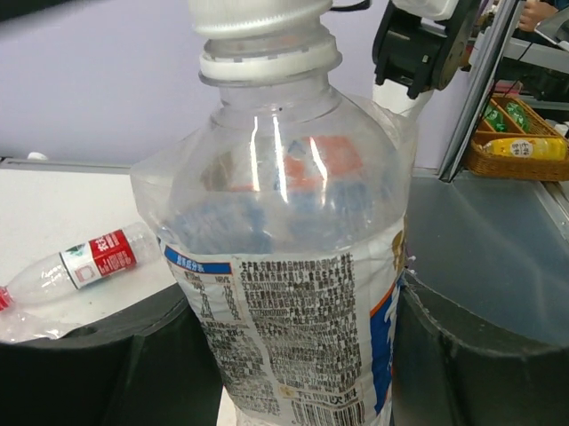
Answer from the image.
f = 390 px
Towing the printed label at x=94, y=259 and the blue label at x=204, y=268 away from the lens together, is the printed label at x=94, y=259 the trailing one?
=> no
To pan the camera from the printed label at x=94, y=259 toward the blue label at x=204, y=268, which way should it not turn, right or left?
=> left
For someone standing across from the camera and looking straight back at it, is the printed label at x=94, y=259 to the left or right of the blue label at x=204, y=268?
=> right
